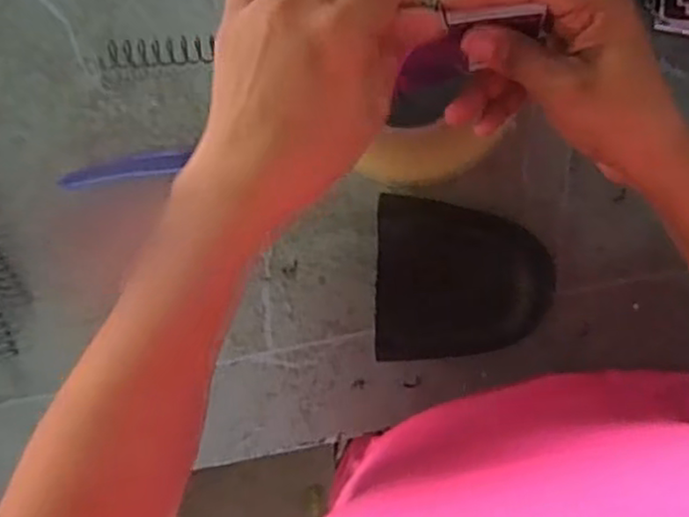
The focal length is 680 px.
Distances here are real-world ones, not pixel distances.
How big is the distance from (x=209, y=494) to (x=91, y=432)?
1129 mm

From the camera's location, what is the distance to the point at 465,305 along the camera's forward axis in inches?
15.77

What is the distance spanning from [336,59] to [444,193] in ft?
0.61

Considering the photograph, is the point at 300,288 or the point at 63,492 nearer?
the point at 63,492

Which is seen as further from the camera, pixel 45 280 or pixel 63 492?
pixel 45 280

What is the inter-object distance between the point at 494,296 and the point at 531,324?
0.03 meters

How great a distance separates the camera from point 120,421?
29.8 centimetres

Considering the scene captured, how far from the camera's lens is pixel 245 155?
0.871 feet

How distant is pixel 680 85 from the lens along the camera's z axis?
0.40 meters

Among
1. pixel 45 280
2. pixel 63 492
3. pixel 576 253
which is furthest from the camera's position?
pixel 45 280

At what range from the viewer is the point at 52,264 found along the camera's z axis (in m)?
0.47

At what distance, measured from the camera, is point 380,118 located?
11.17 inches

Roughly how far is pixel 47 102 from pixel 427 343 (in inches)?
11.22

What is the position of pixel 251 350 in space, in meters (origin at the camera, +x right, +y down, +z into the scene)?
(-0.057, 0.061, 0.460)

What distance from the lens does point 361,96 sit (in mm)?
268

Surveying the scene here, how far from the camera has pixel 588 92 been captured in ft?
0.93

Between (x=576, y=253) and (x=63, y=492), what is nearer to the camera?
(x=63, y=492)

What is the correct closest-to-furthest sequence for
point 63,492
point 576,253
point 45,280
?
point 63,492 < point 576,253 < point 45,280

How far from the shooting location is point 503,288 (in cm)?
40.0

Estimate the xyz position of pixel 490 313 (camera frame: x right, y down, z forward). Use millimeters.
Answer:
(90, 33, 400)

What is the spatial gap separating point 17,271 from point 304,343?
0.619ft

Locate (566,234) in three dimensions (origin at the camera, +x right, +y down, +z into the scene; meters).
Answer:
(0.143, -0.015, 0.417)

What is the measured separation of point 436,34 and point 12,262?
1.058 ft
